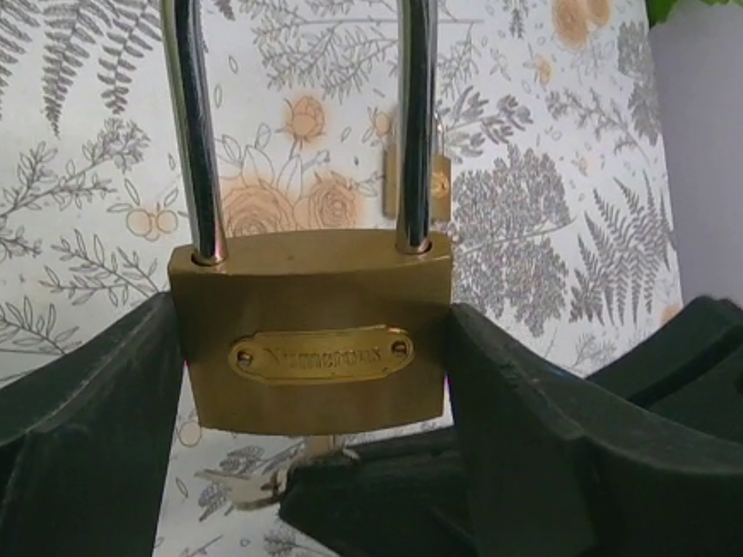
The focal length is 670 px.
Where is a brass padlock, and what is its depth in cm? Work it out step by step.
Pixel: (313, 328)
Opposite edges: (180, 149), (431, 142)
Size in pixels = √((431 − 180)² + (149 − 142)²) = 251 px
Physical size ≈ 4.6 cm
Depth = focal length × physical size ÷ size in pixels = 670 × 4.6 ÷ 251 = 12.3 cm
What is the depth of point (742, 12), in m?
0.475
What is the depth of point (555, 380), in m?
0.097
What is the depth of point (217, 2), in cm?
25.7
